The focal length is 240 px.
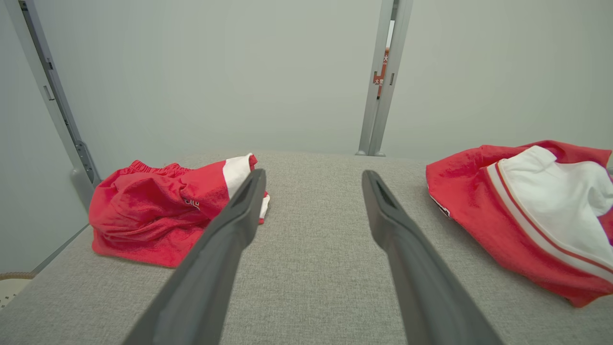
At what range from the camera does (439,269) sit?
63 millimetres

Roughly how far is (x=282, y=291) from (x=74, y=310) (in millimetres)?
187

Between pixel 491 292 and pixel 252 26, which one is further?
pixel 252 26

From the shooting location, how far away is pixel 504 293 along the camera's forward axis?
22.0 centimetres

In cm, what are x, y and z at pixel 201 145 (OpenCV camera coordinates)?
(-35.4, -7.0, 79.3)

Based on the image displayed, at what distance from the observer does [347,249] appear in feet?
0.849

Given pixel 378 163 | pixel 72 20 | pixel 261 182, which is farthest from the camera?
pixel 72 20

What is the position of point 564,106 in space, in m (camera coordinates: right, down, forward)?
(0.841, -0.195, 0.710)

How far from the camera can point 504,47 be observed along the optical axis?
639 millimetres

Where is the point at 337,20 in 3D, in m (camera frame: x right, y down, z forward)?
(0.087, -0.394, 0.624)

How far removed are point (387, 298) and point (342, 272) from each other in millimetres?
47

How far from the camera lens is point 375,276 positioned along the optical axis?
233 mm

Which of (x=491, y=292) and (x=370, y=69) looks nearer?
(x=491, y=292)

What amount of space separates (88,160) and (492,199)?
1131mm

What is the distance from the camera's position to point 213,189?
0.244 m

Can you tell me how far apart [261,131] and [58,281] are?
0.606m

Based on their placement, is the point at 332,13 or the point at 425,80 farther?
the point at 425,80

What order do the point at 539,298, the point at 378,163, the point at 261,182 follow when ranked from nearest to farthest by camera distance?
the point at 261,182 → the point at 539,298 → the point at 378,163

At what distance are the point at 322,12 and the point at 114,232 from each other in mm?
659

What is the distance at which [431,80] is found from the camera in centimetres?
68.9

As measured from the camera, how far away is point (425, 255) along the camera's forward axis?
0.066 metres

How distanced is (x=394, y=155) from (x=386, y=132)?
0.094m

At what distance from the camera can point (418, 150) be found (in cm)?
79.6
